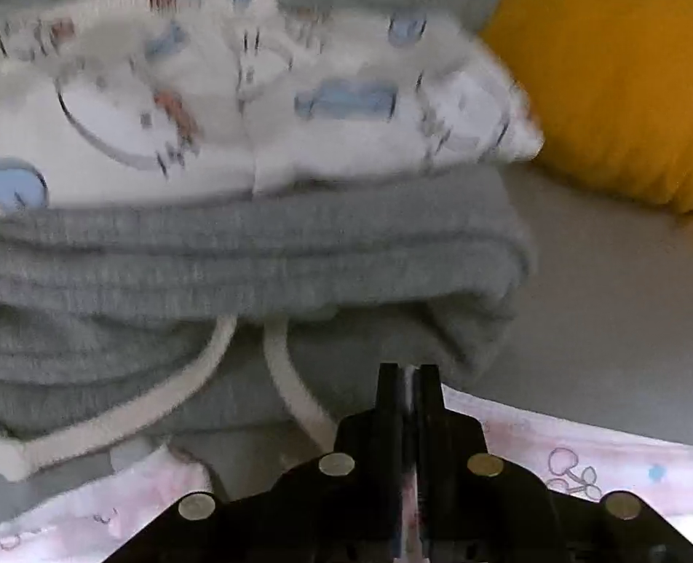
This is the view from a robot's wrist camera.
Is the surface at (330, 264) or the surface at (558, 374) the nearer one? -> The surface at (330, 264).
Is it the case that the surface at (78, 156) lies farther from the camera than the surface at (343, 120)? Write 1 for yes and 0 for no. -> 0
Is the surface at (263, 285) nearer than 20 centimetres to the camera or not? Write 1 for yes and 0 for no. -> 1
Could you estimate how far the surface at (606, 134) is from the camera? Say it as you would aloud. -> Twenty-two centimetres.
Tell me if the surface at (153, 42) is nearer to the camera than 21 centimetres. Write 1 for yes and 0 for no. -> 1
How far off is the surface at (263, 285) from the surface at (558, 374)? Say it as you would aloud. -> Twelve centimetres.
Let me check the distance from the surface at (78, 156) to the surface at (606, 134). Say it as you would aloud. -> Twenty-five centimetres.
